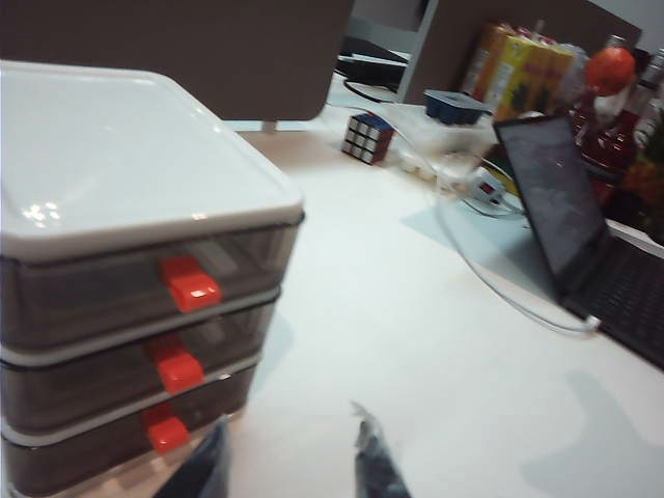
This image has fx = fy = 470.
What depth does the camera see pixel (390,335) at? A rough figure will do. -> 41cm
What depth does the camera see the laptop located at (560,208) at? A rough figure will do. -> 62cm
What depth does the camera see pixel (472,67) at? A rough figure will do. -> 91cm
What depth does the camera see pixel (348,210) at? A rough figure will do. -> 60cm
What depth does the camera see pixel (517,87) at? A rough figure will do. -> 85cm
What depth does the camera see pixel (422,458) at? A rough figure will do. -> 32cm
